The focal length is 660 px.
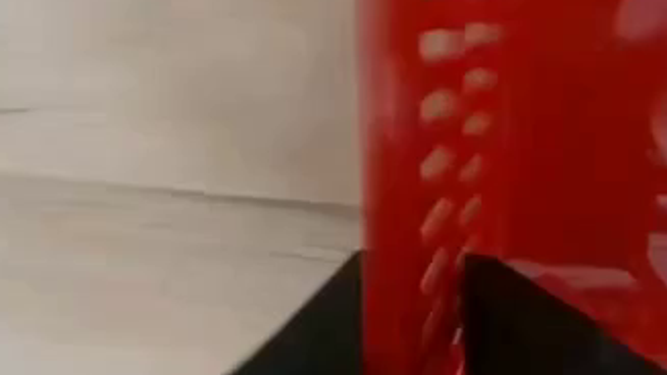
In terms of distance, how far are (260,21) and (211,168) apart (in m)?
0.034

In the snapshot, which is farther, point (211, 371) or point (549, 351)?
point (211, 371)

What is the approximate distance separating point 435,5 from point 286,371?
0.193 feet

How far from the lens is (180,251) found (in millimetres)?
153

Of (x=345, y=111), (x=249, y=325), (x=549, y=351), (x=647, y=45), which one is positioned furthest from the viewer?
(x=249, y=325)

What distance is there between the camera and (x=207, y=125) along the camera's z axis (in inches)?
5.57

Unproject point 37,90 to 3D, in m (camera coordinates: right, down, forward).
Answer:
(-0.067, -0.022, 0.152)

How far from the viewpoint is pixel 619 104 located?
11.3 cm

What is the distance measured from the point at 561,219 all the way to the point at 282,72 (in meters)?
0.061

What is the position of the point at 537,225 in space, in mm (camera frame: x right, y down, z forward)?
(38, 7, 122)

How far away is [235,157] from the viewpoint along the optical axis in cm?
14.2

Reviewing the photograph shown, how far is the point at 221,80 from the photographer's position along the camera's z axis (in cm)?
13.8

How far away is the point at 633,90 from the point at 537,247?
33 millimetres

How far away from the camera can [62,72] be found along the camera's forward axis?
14.8cm

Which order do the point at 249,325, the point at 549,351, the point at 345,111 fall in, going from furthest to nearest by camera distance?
the point at 249,325
the point at 345,111
the point at 549,351

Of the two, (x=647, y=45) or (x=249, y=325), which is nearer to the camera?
(x=647, y=45)

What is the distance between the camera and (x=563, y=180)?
0.389ft

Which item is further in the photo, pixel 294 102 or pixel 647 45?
pixel 294 102

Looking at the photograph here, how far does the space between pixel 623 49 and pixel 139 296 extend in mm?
118

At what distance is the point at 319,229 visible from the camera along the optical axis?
14.1cm

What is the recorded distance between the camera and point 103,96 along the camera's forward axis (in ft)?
0.483

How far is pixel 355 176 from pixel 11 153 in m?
0.084

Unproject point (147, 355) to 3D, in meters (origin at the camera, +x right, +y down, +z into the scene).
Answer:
(-0.045, 0.041, 0.164)
